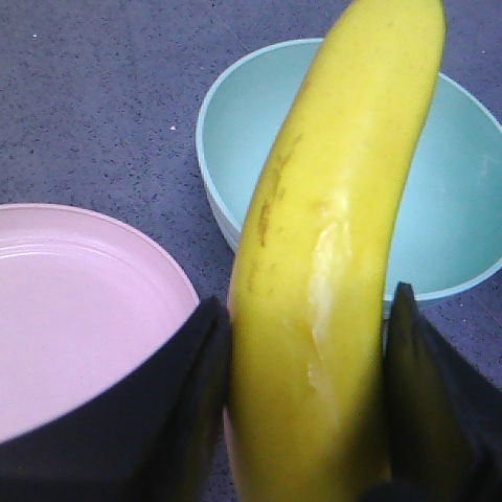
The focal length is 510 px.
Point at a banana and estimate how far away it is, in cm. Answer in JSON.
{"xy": [304, 423], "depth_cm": 10.5}
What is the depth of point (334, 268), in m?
0.110
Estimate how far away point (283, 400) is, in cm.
10.6
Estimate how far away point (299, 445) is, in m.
0.105
